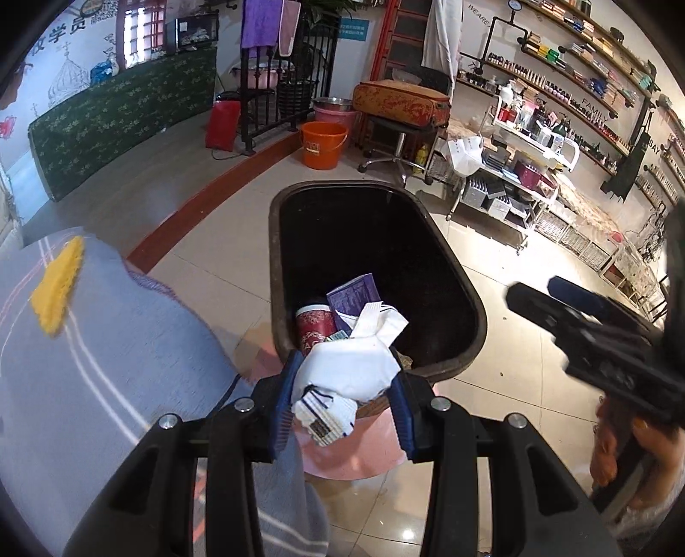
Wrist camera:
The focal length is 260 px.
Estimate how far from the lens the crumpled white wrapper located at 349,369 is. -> 96 millimeters
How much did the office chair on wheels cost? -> I can't tell its price from a photo.
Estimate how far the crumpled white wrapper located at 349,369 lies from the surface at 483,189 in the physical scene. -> 1424 millimeters
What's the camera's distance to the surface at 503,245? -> 1324 millimeters
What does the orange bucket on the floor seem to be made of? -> It seems to be made of plastic.
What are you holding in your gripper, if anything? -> I'm holding a crumpled white item with some dark printing on it between my jaws.
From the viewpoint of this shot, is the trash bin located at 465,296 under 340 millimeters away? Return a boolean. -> true
